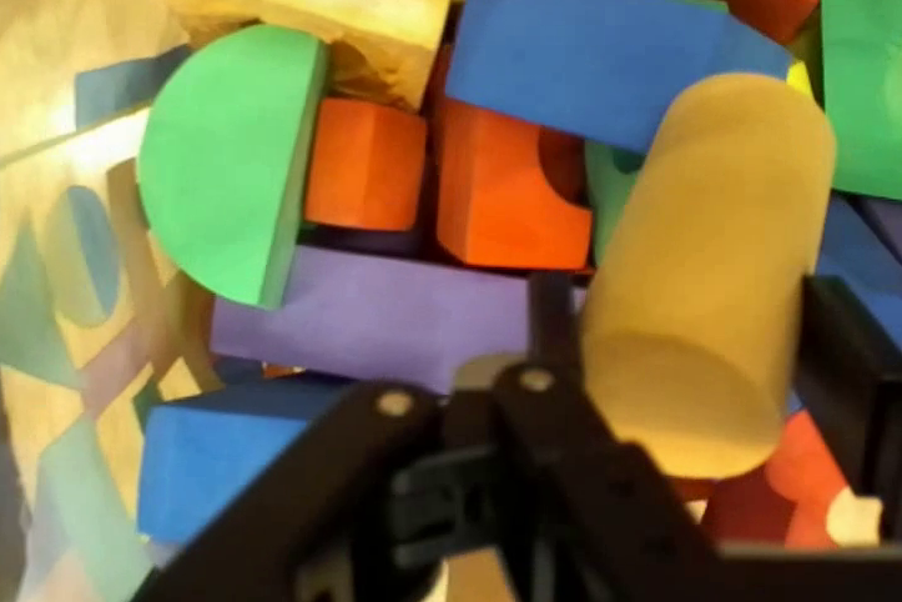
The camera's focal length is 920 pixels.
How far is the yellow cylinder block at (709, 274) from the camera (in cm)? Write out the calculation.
Actual size ≈ 3.6 cm
Opposite edges: (604, 253), (800, 293)
Size in pixels = √((800 - 604)² + (293 - 253)²) = 200 px
Distance from the camera = focal length · actual size / size in pixels = 920 · 3.6 / 200 = 16.6 cm
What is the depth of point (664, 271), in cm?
16.1
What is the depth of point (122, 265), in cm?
26.1
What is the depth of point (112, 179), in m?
0.257
